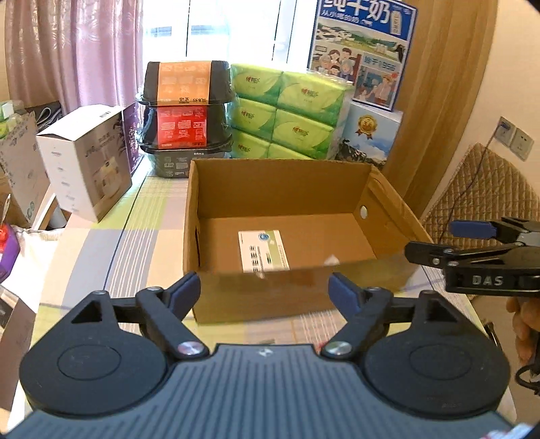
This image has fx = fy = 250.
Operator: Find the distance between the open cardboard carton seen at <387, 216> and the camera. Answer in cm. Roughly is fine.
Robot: Estimated at 41 centimetres.
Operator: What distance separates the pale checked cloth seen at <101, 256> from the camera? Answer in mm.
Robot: About 366 millimetres from the camera.
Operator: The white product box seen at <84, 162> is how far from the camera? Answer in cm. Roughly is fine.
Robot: Depth: 34 centimetres.
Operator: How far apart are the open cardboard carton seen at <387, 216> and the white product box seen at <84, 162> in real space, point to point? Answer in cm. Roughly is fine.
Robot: Just about 53 centimetres.
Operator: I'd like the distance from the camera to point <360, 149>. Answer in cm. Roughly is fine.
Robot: The depth is 57 centimetres.
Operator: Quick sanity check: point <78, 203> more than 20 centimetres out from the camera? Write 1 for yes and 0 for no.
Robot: 1
